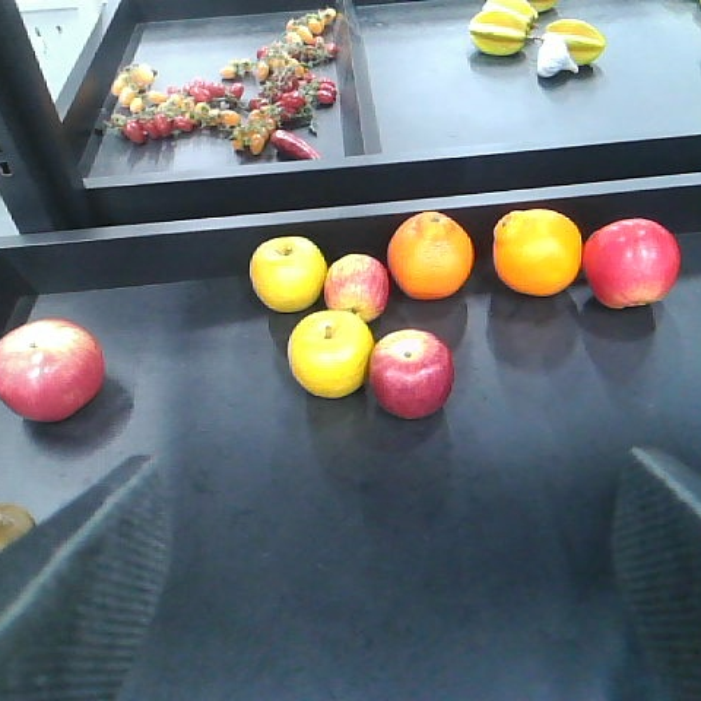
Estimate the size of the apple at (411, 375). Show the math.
Real size ≈ 7.9 cm
Edge pixels: (411, 329), (411, 418)
Size in pixels = 418 - 329 = 89 px
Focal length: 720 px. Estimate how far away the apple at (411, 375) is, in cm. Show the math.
Depth = focal length * real size / size in pixels = 720 * 7.9 / 89 = 63.9 cm
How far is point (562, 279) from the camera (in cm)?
74.2
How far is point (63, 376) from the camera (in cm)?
63.6
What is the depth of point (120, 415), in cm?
67.8
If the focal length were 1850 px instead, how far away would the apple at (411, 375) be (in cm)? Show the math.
Depth = focal length * real size / size in pixels = 1850 * 7.9 / 89 = 164.2 cm
